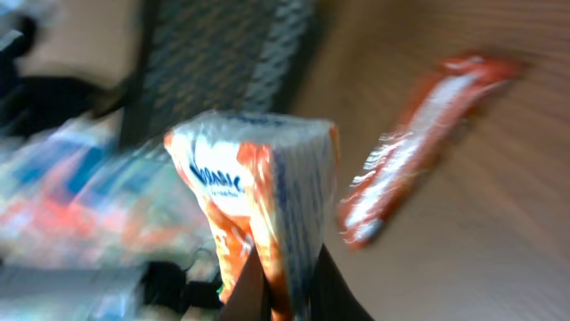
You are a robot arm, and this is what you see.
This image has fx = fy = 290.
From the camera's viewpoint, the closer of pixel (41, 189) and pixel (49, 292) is pixel (49, 292).
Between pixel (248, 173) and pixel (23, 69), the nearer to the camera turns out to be pixel (248, 173).
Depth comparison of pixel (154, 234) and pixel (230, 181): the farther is pixel (154, 234).
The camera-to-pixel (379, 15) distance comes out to 351 mm.
